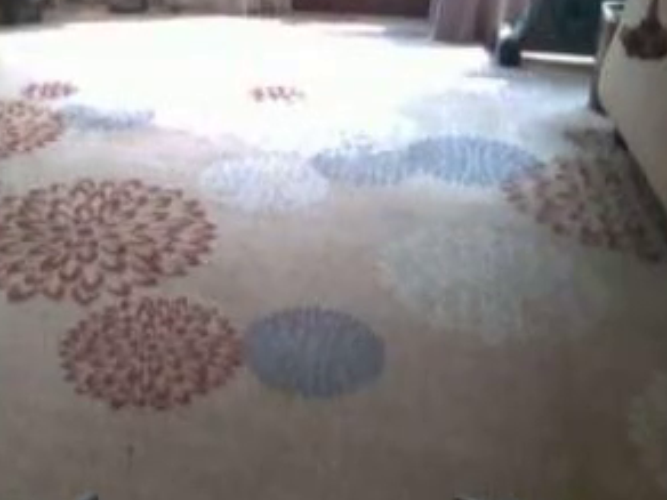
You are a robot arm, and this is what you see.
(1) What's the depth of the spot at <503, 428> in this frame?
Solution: Roughly 1.11 m.
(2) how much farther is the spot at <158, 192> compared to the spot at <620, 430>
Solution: That's about 0.64 m.
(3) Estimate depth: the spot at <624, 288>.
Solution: Estimated at 1.51 m.
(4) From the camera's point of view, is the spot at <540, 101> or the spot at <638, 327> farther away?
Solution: The spot at <540, 101> is the farther one.
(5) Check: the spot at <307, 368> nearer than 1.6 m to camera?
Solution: Yes.
